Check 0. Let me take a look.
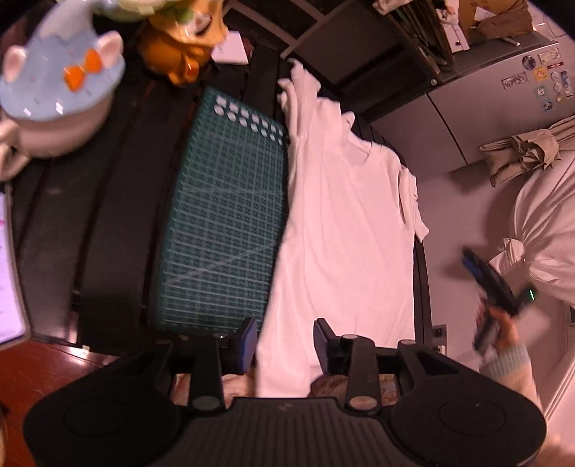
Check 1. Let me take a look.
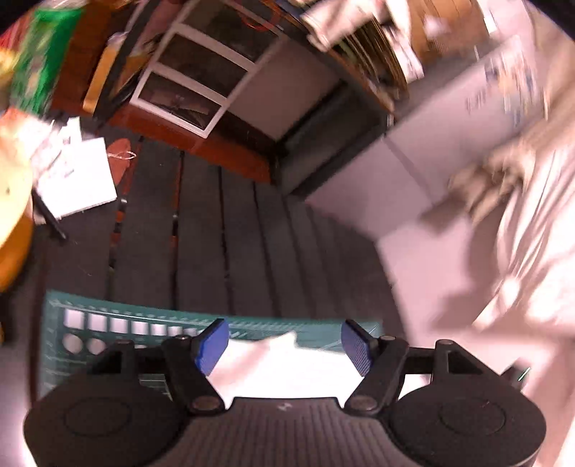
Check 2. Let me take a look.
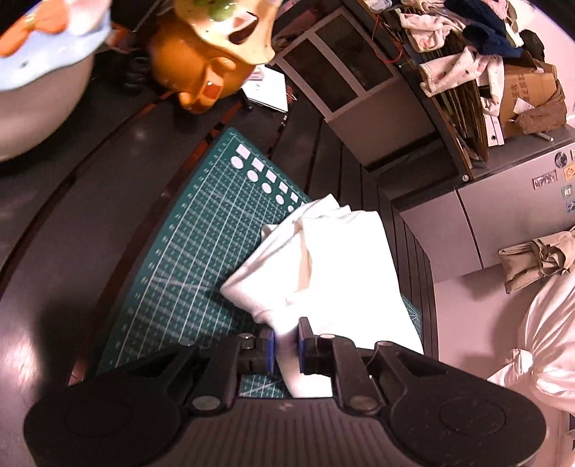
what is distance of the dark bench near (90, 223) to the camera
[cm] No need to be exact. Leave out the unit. 12
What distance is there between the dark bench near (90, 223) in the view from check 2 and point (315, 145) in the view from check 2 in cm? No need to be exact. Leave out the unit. 31
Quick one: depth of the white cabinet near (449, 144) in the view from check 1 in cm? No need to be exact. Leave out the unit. 86
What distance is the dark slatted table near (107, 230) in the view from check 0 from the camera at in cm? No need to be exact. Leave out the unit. 18
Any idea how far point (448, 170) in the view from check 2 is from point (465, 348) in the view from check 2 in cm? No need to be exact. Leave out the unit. 83
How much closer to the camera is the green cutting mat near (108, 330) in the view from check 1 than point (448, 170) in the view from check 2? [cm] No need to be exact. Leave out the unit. 84
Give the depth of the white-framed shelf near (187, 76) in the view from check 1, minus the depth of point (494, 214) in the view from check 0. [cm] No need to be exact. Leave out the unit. -14
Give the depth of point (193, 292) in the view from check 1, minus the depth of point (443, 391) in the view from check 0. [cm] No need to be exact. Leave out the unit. 15
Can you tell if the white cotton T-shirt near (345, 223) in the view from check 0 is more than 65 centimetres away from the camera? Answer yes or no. no
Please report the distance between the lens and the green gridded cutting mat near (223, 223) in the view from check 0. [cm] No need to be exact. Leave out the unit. 26
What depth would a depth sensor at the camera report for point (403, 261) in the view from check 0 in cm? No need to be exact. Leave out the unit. 49
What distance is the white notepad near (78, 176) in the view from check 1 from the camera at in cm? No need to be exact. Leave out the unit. 16
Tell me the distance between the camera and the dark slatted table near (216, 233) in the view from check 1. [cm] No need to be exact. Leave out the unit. 25
